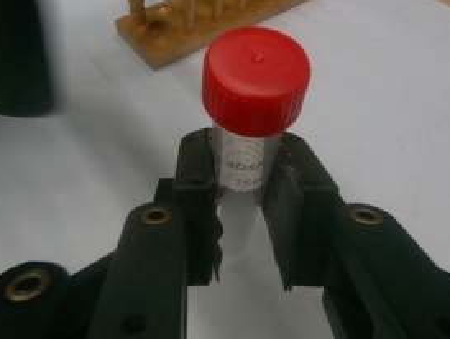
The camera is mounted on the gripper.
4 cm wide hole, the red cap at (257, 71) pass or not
Yes
